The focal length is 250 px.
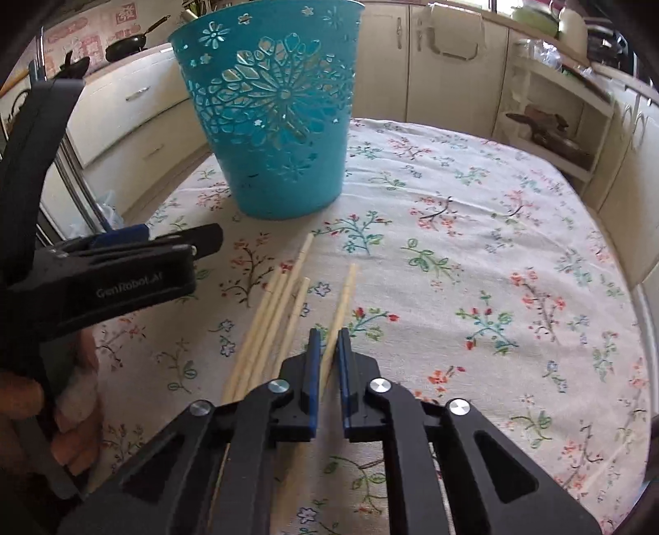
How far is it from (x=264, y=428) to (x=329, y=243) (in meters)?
0.132

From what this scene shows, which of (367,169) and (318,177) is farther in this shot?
(367,169)

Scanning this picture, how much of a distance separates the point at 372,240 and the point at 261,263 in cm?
7.7

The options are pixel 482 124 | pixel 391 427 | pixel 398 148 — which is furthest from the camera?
pixel 482 124

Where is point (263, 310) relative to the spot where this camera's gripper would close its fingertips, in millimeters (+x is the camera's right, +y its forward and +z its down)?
(-39, 15, -17)

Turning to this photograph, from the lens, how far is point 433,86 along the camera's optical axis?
0.701 metres

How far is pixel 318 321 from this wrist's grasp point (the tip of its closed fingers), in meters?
0.016

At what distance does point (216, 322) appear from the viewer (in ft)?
0.460

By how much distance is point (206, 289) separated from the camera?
15.6 cm

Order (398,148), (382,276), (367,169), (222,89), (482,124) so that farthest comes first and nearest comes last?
(482,124) → (398,148) → (367,169) → (382,276) → (222,89)

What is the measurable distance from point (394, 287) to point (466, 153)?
230mm

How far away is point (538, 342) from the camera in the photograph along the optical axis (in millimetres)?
113

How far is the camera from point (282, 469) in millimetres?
90

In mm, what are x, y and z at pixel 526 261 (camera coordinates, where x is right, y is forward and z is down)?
(151, 151, -11)

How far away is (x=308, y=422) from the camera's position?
0.068 m

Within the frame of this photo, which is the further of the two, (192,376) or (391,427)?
(192,376)

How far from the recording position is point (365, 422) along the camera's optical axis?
0.226 ft

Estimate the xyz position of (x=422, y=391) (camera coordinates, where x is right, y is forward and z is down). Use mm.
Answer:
(46, 109, 57)

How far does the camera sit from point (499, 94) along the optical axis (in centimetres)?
59.5

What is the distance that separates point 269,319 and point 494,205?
21.4 cm

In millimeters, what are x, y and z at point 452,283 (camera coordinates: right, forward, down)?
(78, 147, 5)

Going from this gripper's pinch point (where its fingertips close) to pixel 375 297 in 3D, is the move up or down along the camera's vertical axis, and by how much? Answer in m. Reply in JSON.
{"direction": "up", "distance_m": 0.024}

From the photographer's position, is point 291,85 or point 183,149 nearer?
point 291,85

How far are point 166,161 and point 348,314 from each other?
139.6 centimetres

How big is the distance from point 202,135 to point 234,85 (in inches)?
58.80

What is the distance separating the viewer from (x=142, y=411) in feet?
0.335

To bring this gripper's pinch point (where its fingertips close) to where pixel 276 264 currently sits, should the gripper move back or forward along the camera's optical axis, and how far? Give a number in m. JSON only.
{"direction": "forward", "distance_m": 0.036}
